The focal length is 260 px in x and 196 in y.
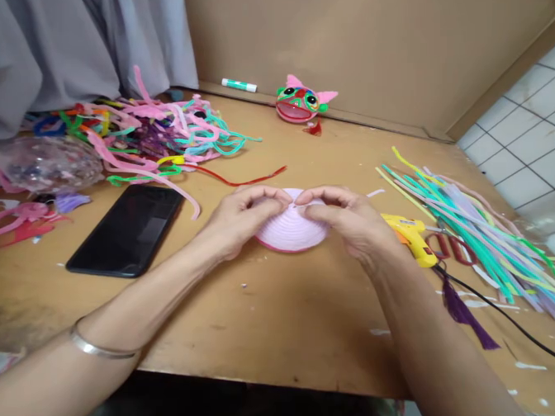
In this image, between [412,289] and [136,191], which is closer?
[412,289]

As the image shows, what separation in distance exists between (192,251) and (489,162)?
2.610ft

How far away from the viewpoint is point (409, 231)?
414 millimetres

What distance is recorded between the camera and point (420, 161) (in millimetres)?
637

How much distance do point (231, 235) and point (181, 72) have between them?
0.509 meters

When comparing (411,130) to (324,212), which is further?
(411,130)

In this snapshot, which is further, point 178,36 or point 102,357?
point 178,36

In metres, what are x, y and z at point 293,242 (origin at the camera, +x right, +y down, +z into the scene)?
(0.017, 0.051, 0.299)

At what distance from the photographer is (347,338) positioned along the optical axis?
0.297 meters

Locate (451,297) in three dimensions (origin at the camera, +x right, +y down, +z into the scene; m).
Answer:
(0.235, 0.160, 0.368)

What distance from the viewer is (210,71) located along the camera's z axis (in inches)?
25.94

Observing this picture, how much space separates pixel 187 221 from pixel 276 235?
141mm

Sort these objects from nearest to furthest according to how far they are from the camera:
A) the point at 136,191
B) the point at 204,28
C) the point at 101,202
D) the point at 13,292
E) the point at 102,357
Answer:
the point at 102,357 < the point at 13,292 < the point at 101,202 < the point at 136,191 < the point at 204,28

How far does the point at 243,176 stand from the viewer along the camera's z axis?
0.466 metres

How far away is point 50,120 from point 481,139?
0.944 metres

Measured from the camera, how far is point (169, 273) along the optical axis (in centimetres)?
22.2

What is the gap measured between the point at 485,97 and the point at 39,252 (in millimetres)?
1040

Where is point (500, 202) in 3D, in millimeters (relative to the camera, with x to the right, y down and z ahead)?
(494, -16, 586)

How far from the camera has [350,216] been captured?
0.801 feet

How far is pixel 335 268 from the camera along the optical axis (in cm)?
35.0

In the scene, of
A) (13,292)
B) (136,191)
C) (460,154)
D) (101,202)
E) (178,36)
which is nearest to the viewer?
(13,292)

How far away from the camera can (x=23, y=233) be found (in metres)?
0.303

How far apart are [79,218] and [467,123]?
971 mm
